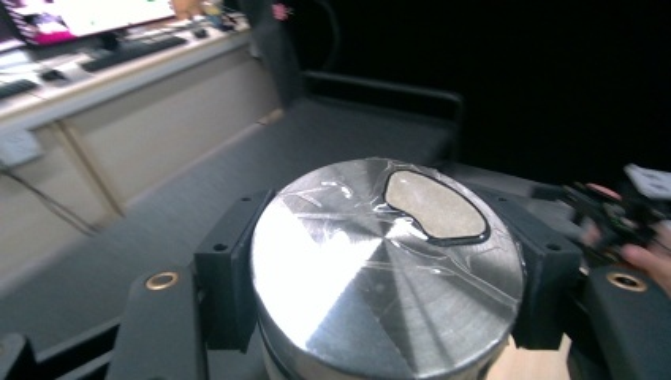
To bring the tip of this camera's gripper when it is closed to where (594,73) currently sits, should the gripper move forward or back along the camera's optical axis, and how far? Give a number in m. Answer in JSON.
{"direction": "forward", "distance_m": 0.769}

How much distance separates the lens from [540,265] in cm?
7.4

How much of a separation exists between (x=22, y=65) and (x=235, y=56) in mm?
948

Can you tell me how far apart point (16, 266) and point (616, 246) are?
6.008 feet

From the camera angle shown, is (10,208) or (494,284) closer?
(494,284)

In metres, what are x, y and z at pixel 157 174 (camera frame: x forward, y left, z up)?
(1.735, 0.902, 0.079)

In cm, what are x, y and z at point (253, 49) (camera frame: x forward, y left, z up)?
(195.5, 46.5, 80.2)

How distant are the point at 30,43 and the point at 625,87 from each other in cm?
212.5

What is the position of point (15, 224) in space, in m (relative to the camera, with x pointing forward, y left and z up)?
(1.268, 1.190, -0.124)

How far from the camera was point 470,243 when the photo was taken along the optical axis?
7.8cm

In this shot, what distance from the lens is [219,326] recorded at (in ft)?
0.253

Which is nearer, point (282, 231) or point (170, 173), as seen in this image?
point (282, 231)

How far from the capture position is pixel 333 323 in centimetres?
6.6

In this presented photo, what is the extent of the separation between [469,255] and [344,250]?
0.091ft

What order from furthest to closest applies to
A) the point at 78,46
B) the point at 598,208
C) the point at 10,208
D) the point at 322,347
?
the point at 78,46 → the point at 10,208 → the point at 598,208 → the point at 322,347

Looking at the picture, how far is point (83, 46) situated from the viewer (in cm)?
172.2

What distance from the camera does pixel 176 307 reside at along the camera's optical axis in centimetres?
6.4

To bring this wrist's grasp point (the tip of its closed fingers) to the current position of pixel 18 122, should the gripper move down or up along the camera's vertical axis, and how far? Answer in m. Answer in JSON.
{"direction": "up", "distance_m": 0.247}

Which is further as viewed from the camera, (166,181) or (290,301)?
(166,181)

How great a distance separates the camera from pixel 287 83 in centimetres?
175.0

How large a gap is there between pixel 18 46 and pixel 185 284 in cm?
195.8

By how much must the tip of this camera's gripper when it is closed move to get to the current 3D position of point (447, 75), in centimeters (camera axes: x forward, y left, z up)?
(107.8, -37.9, 40.9)

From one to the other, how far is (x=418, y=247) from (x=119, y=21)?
81.59 inches

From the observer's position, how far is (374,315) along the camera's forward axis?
6.7 centimetres

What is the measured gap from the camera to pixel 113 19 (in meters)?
1.624

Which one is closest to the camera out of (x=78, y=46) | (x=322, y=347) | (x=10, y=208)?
(x=322, y=347)

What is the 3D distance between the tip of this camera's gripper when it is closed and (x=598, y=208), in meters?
0.563
